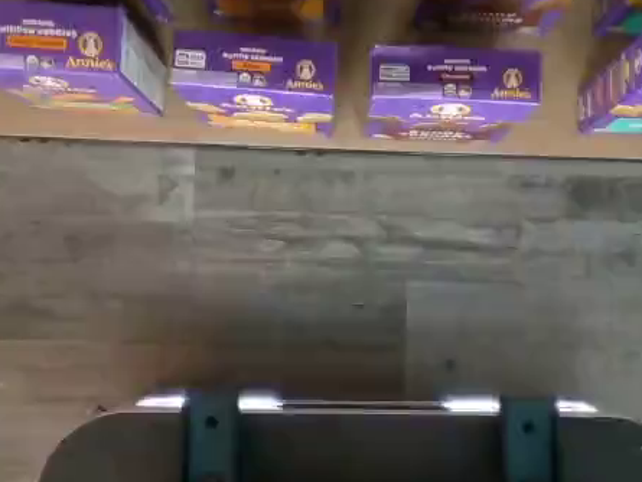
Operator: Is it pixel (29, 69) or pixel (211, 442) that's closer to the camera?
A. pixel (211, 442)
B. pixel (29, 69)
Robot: A
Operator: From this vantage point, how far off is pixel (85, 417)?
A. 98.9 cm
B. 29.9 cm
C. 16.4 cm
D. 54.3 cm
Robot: A
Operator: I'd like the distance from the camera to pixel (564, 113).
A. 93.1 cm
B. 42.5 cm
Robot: A
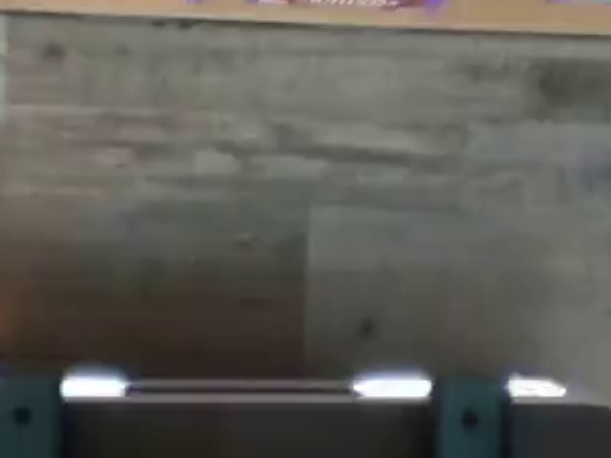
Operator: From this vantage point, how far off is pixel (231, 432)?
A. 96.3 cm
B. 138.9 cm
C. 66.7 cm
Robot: C
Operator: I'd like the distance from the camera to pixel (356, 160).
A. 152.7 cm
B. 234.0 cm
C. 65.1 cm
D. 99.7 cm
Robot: D
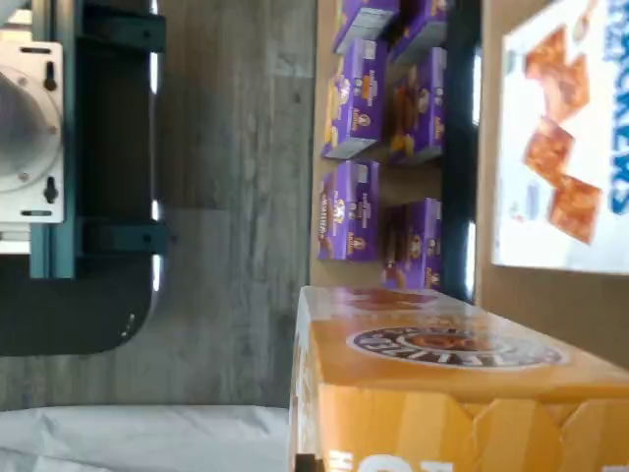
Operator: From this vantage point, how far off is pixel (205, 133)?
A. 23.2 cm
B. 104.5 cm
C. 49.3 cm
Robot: B
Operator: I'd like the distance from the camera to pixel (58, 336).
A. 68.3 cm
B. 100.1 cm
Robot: A
